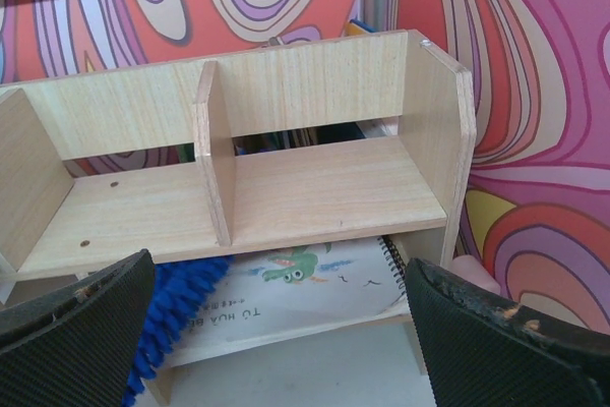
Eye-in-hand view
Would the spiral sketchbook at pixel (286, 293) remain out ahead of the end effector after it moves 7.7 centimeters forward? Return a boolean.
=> True
